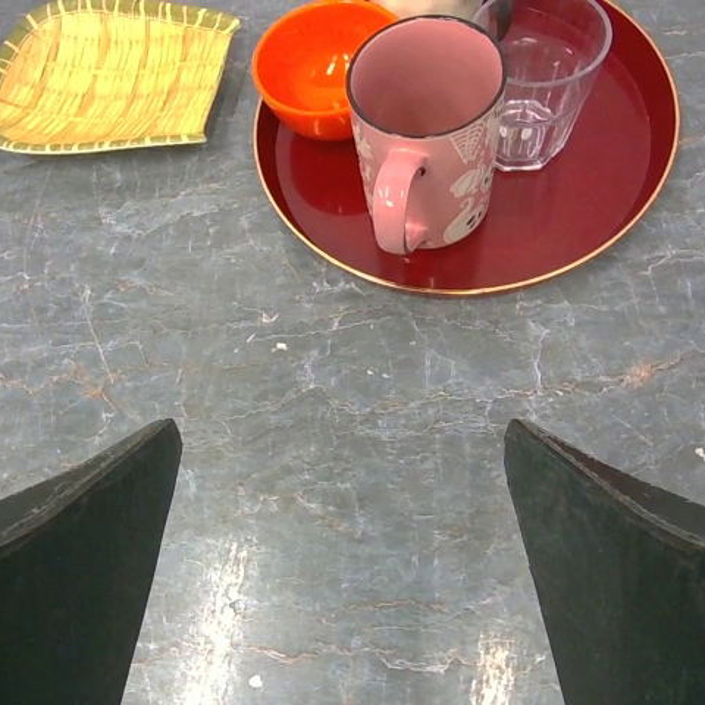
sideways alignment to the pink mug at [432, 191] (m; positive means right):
0.05
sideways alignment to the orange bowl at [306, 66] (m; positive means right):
-0.03
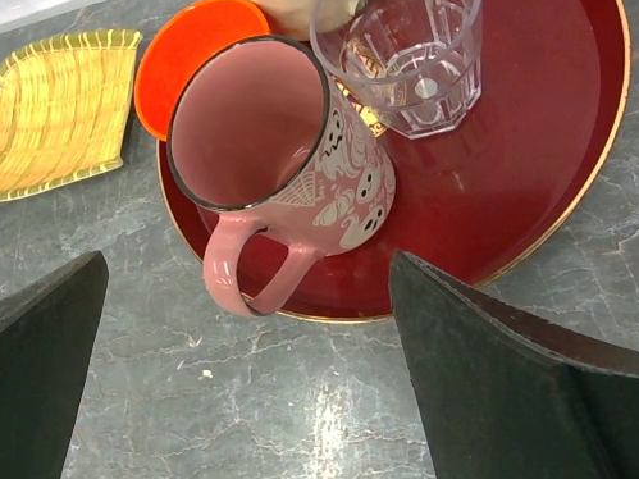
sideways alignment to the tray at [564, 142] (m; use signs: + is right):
0.17
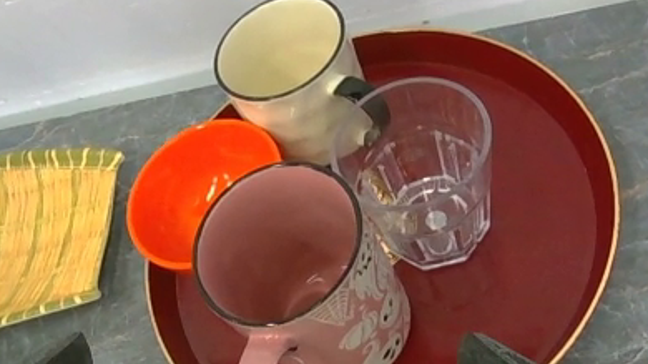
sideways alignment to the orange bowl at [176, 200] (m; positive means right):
-0.07
